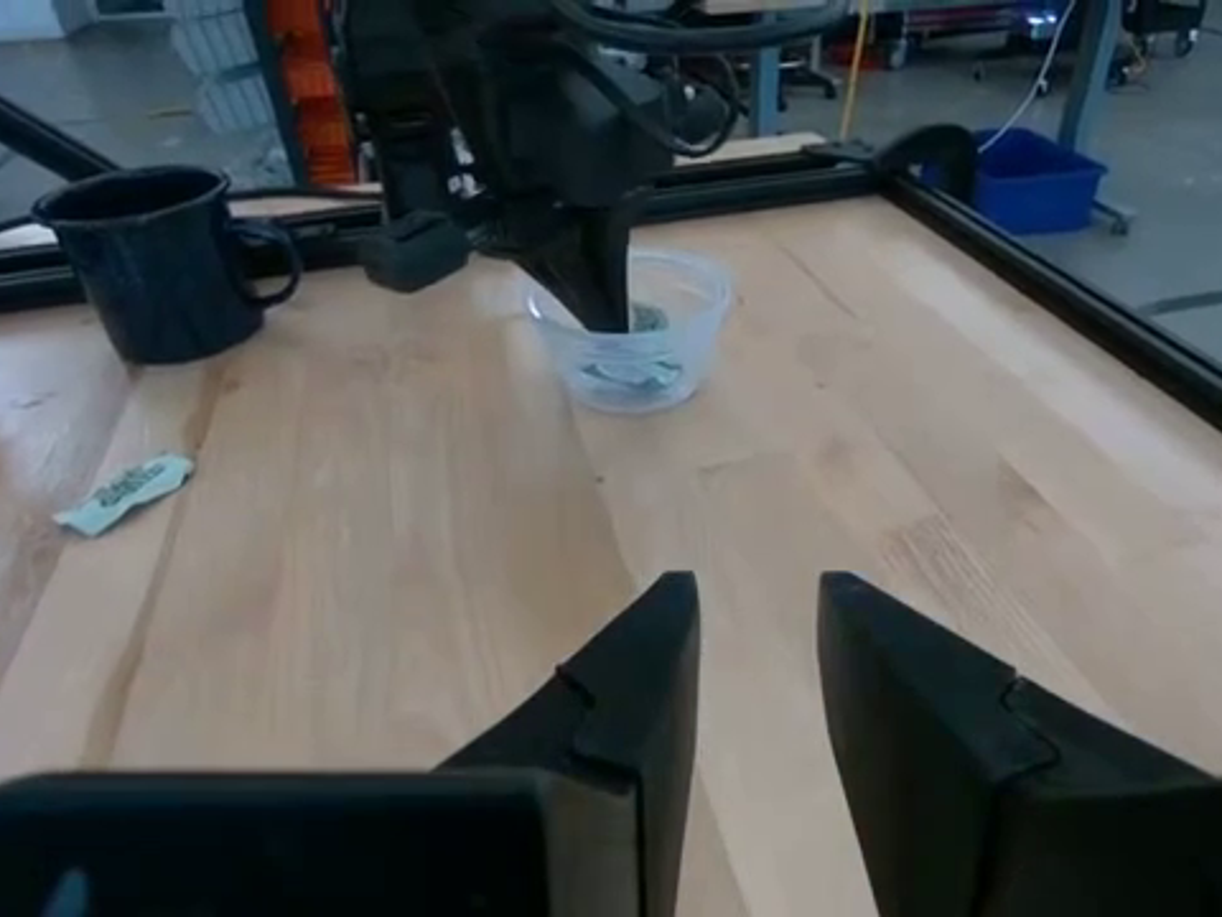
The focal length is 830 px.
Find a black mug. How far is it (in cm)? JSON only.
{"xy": [146, 227], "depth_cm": 43.9}
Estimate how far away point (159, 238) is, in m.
0.446
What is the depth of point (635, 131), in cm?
32.4
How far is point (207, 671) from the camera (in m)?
0.299
